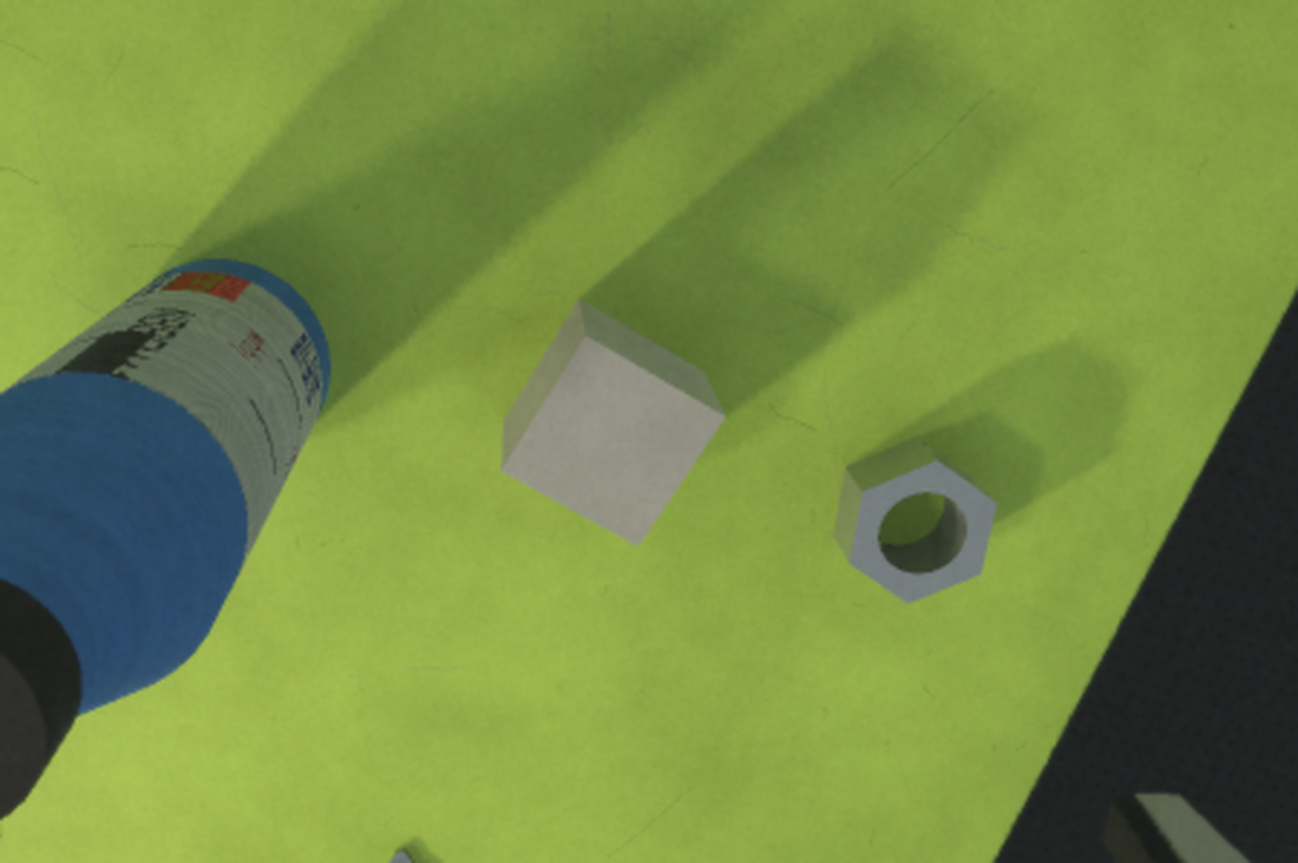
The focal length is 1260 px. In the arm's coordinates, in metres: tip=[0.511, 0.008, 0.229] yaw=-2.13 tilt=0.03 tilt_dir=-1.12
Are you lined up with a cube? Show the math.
Cube: at (608, 424)
Where the gripper would land: (533, 300)
Error right in the image ≈ 0.016 m
Error up in the image ≈ -0.018 m
Image right, in the arm's axes = (cos(yaw), sin(yaw)) = (cos(-2.13), sin(-2.13)) = (-0.531, -0.848)
Image up, in the arm's axes = (-sin(yaw), cos(yaw)) = (0.848, -0.531)
Move = error right × image right + error up × image up = 0.016 × (-0.531, -0.848) + (-0.018) × (0.848, -0.531) = (-0.024, -0.004) m
Target = tip + move = (0.511, 0.008) + (-0.024, -0.004) = (0.487, 0.004) m
Length of the move = √((-0.024)² + (-0.004)²) = 0.024 m
Lined up (within 0.02 m)? 0.024 ≥ 0.02, so no
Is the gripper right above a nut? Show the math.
Nut: at (936, 548)
Where the gripper would land: (533, 300)
Error right in the image ≈ 0.099 m
Error up in the image ≈ -0.060 m
Image right, in the arm's axes = (cos(yaw), sin(yaw)) = (cos(-2.13), sin(-2.13)) = (-0.531, -0.848)
Image up, in the arm's axes = (-sin(yaw), cos(yaw)) = (0.848, -0.531)
Move = error right × image right + error up × image up = 0.099 × (-0.531, -0.848) + (-0.060) × (0.848, -0.531) = (-0.103, -0.052) m
Target = tip + move = (0.511, 0.008) + (-0.103, -0.052) = (0.408, -0.044) m
Length of the move = √((-0.103)² + (-0.052)²) = 0.115 m
Lined up (within 0.02 m)? 0.115 ≥ 0.02, so no
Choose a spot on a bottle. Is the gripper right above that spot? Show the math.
Bottle: at (67, 542)
Where the gripper would land: (533, 300)
Error right in the image ≈ -0.064 m
Error up in the image ≈ -0.002 m
Image right, in the arm's axes = (cos(yaw), sin(yaw)) = (cos(-2.13), sin(-2.13)) = (-0.531, -0.848)
Image up, in the arm's axes = (-sin(yaw), cos(yaw)) = (0.848, -0.531)
Move = error right × image right + error up × image up = -0.064 × (-0.531, -0.848) + (-0.002) × (0.848, -0.531) = (0.032, 0.055) m
Target = tip + move = (0.511, 0.008) + (0.032, 0.055) = (0.543, 0.063) m
Length of the move = √(0.032² + 0.055²) = 0.064 m
Lined up (within 0.02 m)? 0.064 ≥ 0.02, so no
